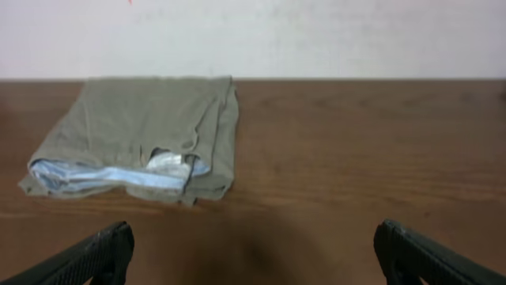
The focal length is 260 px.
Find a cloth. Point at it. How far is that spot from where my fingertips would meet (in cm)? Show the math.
Where the fingertips would meet: pixel (252, 233), depth ≈ 9.5 cm
Cloth: pixel (143, 137), depth ≈ 39.5 cm
Forward = object depth - fingertip depth = 39.5 - 9.5 = 30.0 cm
Right of the fingertips ≈ -17.2 cm
Down from the fingertips ≈ -4.2 cm
Straight-line distance = √(forward² + right² + down²) = √(30.0² + (-17.2)² + (-4.2)²) = 34.8 cm
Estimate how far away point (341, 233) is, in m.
0.320
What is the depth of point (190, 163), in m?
0.353
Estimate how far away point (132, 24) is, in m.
0.508
